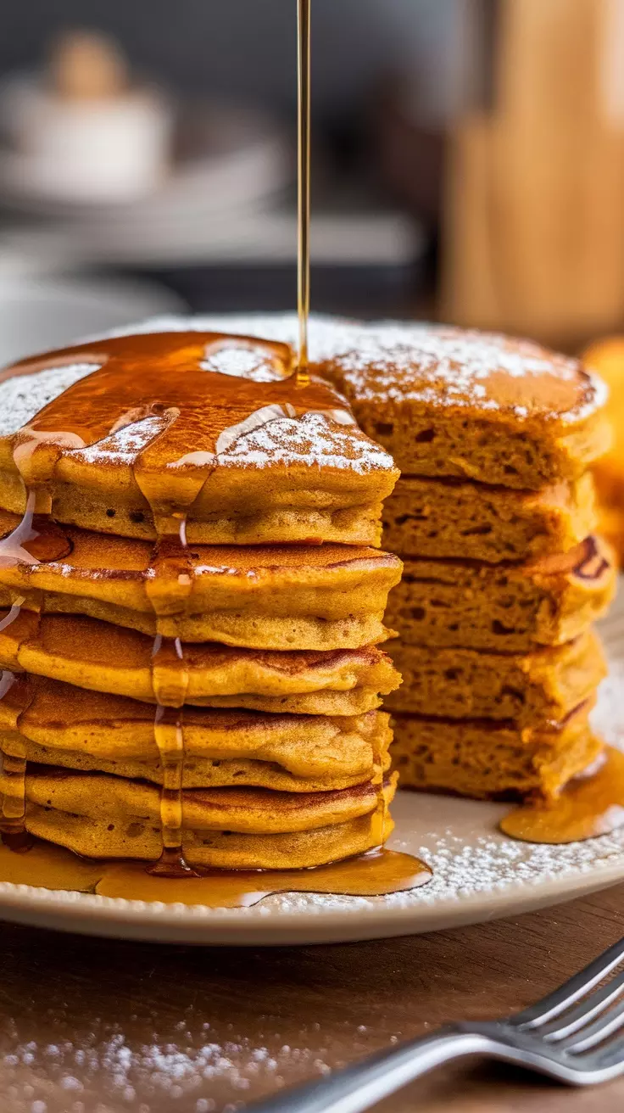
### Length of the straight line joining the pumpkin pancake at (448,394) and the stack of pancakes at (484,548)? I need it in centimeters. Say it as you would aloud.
Three centimetres.

